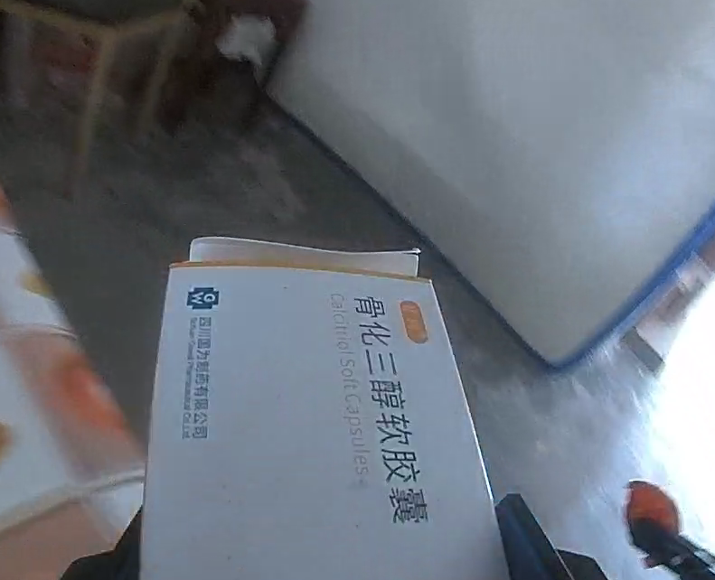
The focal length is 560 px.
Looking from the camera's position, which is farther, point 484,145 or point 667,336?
point 667,336

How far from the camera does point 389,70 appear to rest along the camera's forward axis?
1.52m

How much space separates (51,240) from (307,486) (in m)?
1.04

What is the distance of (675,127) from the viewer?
3.581ft

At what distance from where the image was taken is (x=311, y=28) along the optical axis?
166.9 centimetres

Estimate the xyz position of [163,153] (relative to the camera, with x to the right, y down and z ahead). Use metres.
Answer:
(-0.491, -0.362, 1.336)

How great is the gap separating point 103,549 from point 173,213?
106.0cm

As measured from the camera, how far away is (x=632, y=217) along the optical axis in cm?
118.9

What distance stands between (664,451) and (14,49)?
210.6cm

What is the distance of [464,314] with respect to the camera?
137.7 cm

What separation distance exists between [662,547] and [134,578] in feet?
0.94

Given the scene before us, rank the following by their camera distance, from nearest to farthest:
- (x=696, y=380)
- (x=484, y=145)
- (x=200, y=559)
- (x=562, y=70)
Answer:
(x=200, y=559) → (x=562, y=70) → (x=484, y=145) → (x=696, y=380)

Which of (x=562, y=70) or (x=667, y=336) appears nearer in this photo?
(x=562, y=70)

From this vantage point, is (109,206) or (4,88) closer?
(109,206)

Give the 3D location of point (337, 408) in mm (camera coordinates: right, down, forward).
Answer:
(-4, 25, 114)

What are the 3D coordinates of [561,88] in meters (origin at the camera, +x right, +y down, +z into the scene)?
(0.498, -0.507, 1.239)

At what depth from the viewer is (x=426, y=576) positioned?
9.0cm

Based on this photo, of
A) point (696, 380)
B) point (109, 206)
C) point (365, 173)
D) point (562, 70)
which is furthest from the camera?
point (696, 380)

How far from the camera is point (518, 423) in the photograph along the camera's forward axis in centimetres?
116.0

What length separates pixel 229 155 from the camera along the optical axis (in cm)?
145.8

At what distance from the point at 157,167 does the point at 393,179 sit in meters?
0.65

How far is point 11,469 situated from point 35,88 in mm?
1398

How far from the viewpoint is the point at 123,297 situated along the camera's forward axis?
935 millimetres
